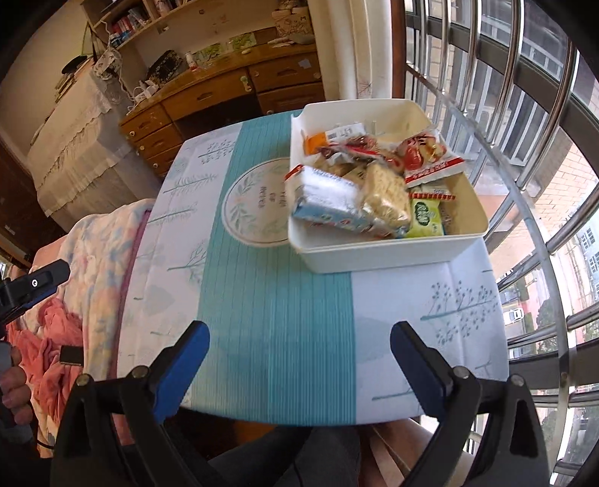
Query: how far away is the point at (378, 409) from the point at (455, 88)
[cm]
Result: 67.0 cm
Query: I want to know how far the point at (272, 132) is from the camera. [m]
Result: 0.515 m
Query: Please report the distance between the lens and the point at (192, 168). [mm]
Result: 515 mm
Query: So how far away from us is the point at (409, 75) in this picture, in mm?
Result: 577 mm
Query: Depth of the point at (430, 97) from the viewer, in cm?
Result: 54.2 cm
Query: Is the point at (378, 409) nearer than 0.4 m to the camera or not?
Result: yes
